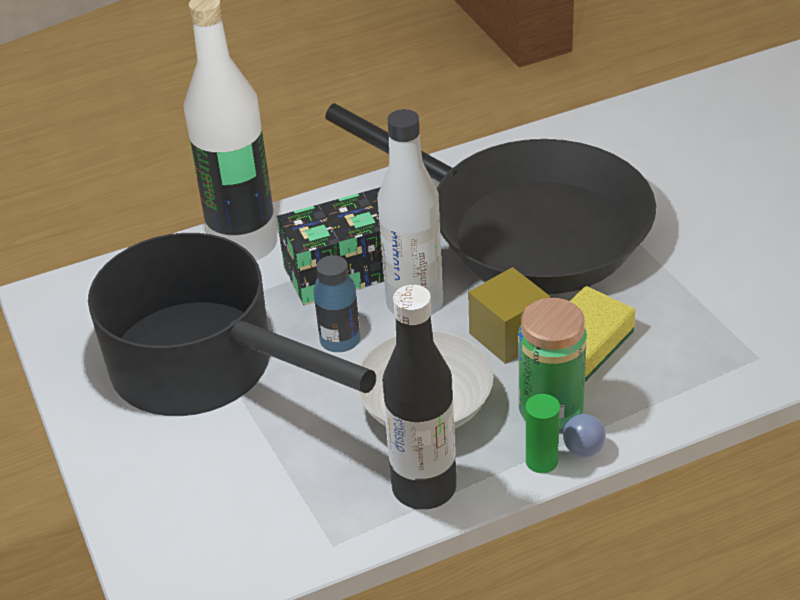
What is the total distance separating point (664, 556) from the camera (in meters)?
2.351

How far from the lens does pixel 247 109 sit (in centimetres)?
146.3

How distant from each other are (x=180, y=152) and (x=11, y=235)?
1.408ft

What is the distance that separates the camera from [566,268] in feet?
5.038

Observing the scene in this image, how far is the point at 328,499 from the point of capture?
51.99 inches

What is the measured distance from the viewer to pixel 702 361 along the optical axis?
1427 millimetres

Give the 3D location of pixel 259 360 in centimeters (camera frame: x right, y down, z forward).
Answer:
(-13.9, 6.0, 142.9)

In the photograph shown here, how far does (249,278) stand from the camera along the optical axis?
1463 millimetres

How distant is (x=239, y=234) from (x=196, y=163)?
0.093m

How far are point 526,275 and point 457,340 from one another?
11.2 centimetres

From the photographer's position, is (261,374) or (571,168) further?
(571,168)

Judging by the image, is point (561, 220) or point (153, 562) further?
point (561, 220)

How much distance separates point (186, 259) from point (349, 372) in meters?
0.301

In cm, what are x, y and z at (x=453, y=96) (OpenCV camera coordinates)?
(12.5, -47.5, 337.1)

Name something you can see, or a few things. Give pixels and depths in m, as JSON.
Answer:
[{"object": "bottle", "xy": [409, 215], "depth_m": 1.403}, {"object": "cube", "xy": [501, 312], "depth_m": 1.411}]

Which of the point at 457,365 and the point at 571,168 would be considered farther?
the point at 571,168

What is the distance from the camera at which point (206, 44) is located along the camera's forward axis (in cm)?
141.9

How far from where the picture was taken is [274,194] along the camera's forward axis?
312.8 centimetres
